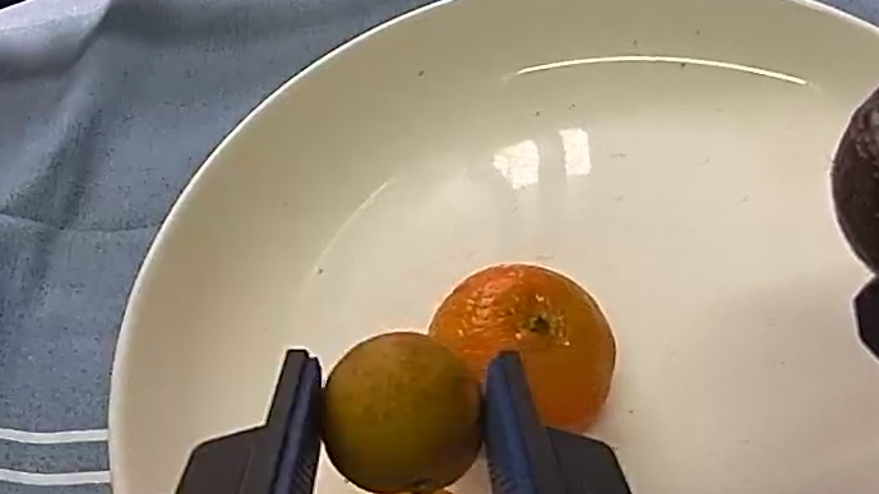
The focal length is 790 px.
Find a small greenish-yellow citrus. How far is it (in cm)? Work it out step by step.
Pixel: (399, 412)
Edge pixels: (401, 332), (401, 493)
Apparent size = 493 - 332 = 161 px
Actual size ≈ 2.4 cm
Depth = focal length × actual size / apparent size = 790 × 2.4 / 161 = 11.8 cm
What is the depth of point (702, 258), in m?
0.20
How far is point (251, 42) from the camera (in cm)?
31.9
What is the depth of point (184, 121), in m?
0.29
